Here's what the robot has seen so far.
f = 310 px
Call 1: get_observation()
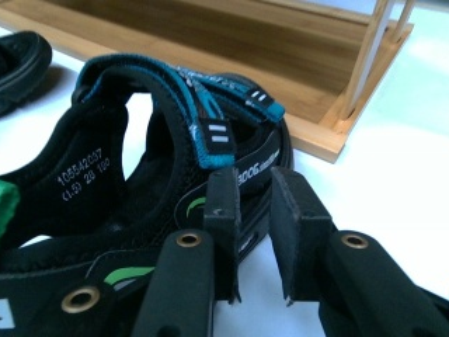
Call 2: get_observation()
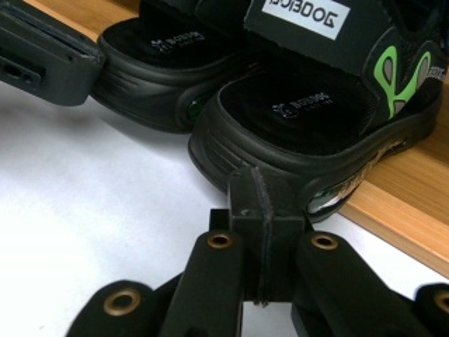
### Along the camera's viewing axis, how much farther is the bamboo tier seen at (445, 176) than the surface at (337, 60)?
6.0 cm.

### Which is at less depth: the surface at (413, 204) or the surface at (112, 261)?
The surface at (112, 261).

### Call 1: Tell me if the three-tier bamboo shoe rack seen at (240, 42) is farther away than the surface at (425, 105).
Yep.

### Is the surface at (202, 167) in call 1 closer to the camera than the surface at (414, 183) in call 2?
Yep.

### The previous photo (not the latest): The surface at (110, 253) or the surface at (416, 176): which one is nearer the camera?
The surface at (110, 253).

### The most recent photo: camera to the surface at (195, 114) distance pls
14.7 cm.

